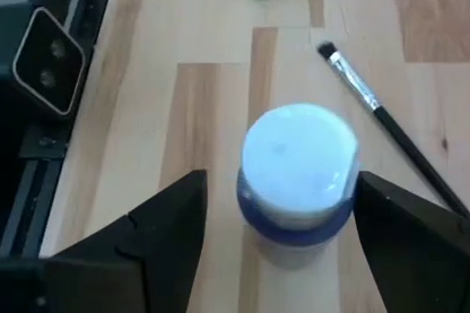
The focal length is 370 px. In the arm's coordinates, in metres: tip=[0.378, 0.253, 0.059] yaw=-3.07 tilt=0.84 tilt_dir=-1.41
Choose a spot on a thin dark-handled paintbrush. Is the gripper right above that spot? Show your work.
Thin dark-handled paintbrush: pixel (389, 129)
Where the gripper would land: (284, 232)
Gap right in the image ~ 0.055 m
Gap up in the image ~ 0.048 m
Image right, in the arm's axes = (cos(yaw), sin(yaw)) = (cos(-3.07), sin(-3.07)) = (-0.997, -0.072)
Image up, in the arm's axes = (-sin(yaw), cos(yaw)) = (0.072, -0.997)
Move = gap right * image right + gap up * image up = 0.055 * (-0.997, -0.072) + 0.048 * (0.072, -0.997) = (-0.051, -0.052) m
Target = tip + move = (0.378, 0.253) + (-0.051, -0.052) = (0.327, 0.201) m
Length of the move = sqrt((-0.051)**2 + (-0.052)**2) = 0.073 m
Lined up (within 0.02 m)? 0.073 >= 0.02, so no
